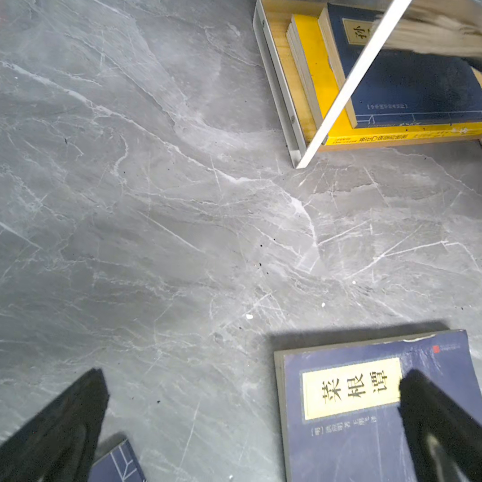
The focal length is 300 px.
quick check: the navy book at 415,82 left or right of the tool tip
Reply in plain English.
To grasp the navy book at 415,82, the jaws have to slide right.
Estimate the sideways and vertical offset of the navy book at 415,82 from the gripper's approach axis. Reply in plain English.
Aligning the claw with the navy book at 415,82 in the end effector's frame takes 168mm right and 61mm up.
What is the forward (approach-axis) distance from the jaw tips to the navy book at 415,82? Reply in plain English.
The approach-axis offset between the TCP and the navy book at 415,82 is 284mm.
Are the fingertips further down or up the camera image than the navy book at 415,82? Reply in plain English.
In the camera image, the fingertips appear further down.
